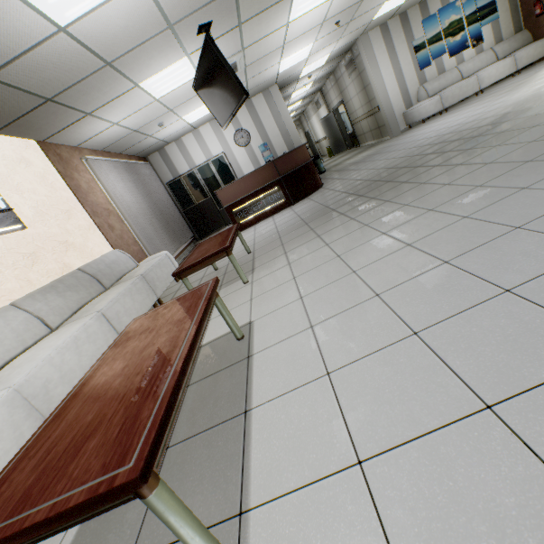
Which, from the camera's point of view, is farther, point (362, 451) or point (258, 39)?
point (258, 39)

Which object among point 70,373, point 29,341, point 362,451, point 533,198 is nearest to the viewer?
point 362,451

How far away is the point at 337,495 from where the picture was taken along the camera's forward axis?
3.34ft

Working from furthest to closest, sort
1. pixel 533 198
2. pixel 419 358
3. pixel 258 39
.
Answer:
pixel 258 39, pixel 533 198, pixel 419 358

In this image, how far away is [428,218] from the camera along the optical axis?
2650 millimetres

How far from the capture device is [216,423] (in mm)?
1637

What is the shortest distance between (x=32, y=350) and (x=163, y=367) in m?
2.22

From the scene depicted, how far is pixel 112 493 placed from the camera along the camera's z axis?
2.63 ft

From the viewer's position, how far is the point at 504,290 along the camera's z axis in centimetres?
145

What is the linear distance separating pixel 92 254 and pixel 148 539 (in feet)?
15.7

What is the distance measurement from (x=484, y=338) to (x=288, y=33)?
7.17 meters

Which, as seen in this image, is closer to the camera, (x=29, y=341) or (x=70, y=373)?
(x=70, y=373)

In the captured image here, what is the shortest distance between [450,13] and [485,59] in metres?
1.86

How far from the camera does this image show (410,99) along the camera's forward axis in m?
9.63

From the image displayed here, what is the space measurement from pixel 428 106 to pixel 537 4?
405 centimetres

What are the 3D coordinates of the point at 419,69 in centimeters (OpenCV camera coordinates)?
(491, -674, 932)

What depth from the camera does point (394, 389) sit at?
1.27 metres

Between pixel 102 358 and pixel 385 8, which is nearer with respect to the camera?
pixel 102 358

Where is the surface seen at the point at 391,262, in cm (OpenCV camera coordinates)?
(94, -7, 227)

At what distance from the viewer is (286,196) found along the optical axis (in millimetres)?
7176

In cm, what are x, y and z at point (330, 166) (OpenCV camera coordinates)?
(242, -435, 1170)

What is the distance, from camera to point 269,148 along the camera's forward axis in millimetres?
9913

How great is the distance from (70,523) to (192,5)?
5059 mm
